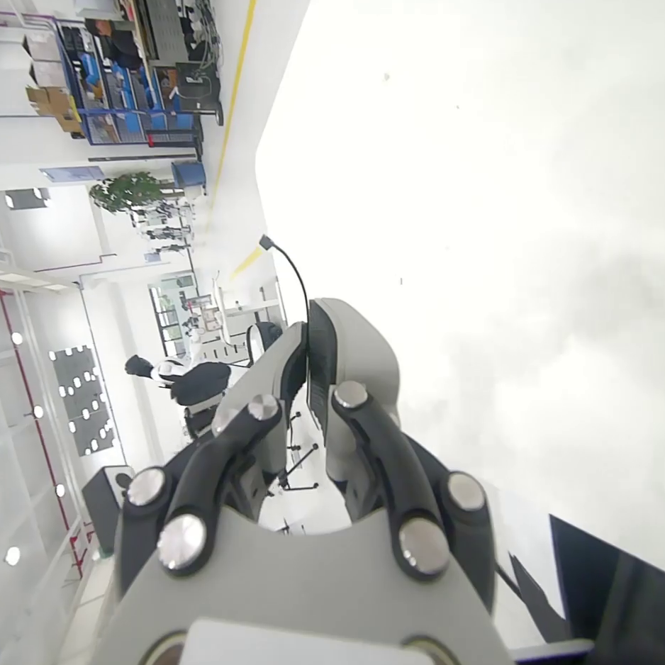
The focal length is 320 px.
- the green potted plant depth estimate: 541 cm.
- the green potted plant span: 115 cm.
